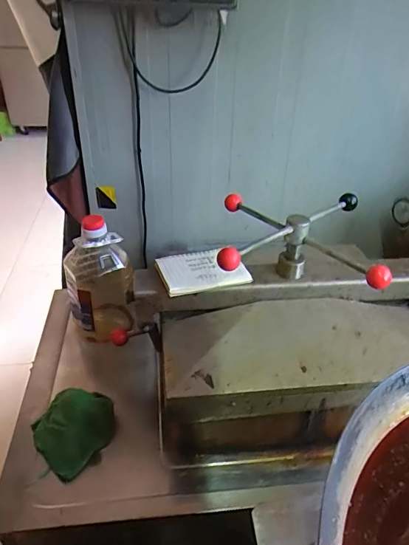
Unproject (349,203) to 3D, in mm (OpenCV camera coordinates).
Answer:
(259, -123, 746)

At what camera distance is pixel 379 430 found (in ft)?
1.305

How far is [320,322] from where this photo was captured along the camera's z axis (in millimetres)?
688

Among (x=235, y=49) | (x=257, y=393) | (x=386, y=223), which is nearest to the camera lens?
(x=257, y=393)

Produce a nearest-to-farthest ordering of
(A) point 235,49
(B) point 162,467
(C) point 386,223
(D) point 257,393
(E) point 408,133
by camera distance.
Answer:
(D) point 257,393, (B) point 162,467, (A) point 235,49, (E) point 408,133, (C) point 386,223

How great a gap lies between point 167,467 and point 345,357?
32.9cm

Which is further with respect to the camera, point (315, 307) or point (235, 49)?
point (235, 49)

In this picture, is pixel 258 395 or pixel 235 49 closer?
pixel 258 395

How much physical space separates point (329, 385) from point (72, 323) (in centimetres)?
59.2

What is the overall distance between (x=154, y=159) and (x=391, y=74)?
22.25 inches

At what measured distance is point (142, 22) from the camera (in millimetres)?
776

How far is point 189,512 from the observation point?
61.3 centimetres

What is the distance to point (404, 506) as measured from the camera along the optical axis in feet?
1.143

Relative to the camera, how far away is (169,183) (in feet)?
3.699

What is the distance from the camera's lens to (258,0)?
29.27 inches

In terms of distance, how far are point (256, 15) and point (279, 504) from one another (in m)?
0.829

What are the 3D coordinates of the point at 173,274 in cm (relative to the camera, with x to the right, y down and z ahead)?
(-5.3, 0.3, 70.2)

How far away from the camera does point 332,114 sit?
0.952 metres

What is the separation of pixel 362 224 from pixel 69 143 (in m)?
0.765

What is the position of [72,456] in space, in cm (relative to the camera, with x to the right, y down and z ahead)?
(-21.3, 29.8, 67.5)

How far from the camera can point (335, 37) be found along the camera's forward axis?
0.830 m

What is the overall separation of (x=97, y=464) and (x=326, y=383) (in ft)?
1.287

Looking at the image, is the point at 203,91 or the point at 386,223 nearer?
the point at 203,91
